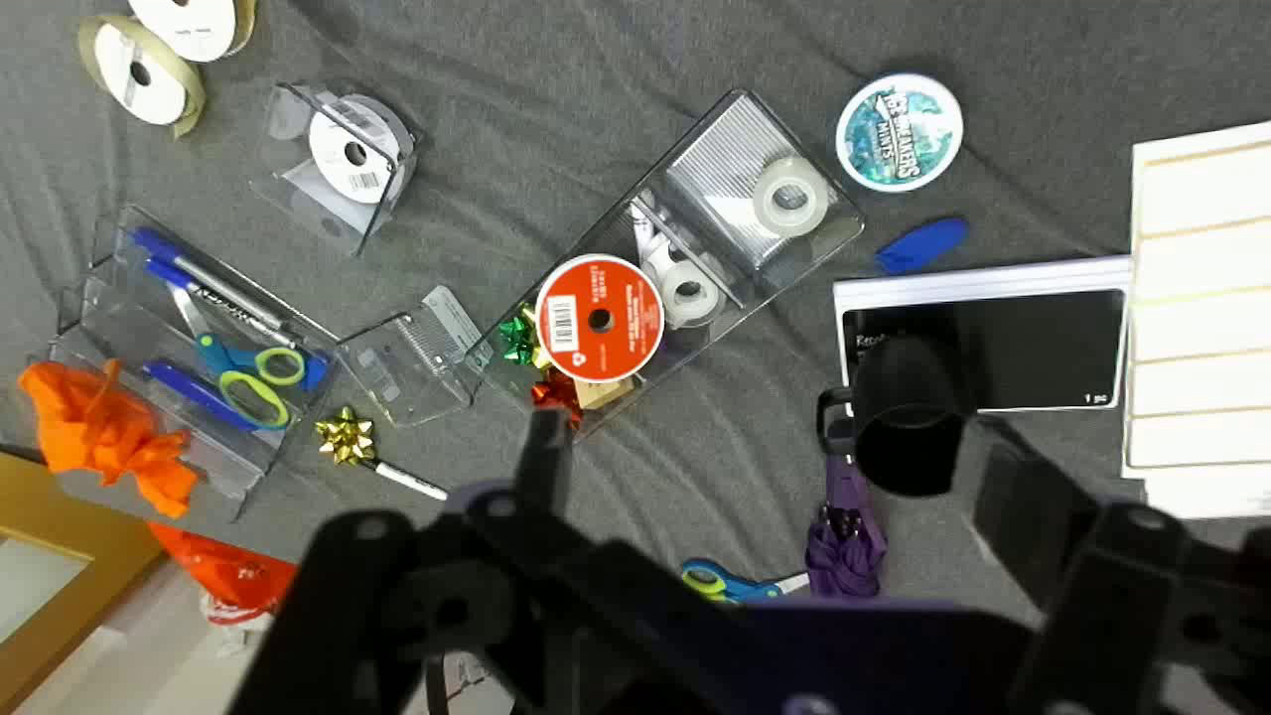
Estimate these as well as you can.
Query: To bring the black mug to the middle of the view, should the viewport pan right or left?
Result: right
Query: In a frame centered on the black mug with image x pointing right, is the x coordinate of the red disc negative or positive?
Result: negative
